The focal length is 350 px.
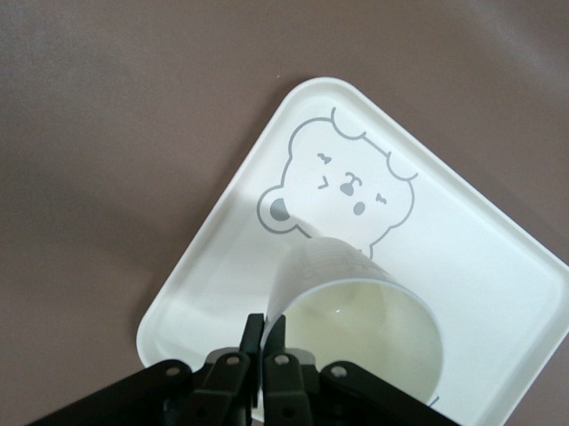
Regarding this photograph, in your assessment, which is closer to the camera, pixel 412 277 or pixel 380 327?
pixel 380 327

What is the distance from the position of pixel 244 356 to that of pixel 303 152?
13.7 centimetres

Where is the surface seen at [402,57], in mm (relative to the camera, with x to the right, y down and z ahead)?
(76, -106, 227)

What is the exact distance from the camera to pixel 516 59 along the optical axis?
245 millimetres

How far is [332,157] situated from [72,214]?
0.16 m

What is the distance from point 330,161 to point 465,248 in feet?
0.42

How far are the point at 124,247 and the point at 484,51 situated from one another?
10.79 inches

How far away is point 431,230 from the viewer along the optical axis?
25.2 cm

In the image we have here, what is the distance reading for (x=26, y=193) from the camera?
194mm

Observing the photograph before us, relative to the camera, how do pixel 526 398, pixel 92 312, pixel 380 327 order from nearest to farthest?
pixel 380 327 → pixel 92 312 → pixel 526 398

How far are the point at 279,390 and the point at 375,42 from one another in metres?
0.21

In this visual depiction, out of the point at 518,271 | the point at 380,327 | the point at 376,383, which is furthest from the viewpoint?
the point at 518,271

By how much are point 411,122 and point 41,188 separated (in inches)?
9.24

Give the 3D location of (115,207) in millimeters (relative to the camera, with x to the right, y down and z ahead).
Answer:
(-103, -6, 205)

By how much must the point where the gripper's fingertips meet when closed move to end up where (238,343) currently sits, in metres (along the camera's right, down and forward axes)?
(-0.023, 0.024, 0.069)

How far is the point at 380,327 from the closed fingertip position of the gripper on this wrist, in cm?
6.3

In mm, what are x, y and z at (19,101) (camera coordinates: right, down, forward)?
(-145, -63, 185)

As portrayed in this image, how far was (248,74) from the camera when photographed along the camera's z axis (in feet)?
0.68

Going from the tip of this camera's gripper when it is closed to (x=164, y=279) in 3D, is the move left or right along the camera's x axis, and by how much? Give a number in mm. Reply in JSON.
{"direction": "left", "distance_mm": 68}

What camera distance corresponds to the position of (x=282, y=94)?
215 millimetres

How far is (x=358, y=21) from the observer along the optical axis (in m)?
0.22

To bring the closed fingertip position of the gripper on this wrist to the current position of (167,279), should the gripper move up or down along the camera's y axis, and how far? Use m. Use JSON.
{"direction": "up", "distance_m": 0.022}

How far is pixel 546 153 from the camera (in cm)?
26.5

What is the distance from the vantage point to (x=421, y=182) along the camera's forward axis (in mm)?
242

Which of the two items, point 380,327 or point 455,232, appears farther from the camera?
point 455,232

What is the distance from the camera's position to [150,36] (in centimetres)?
19.3

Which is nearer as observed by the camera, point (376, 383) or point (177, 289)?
point (376, 383)
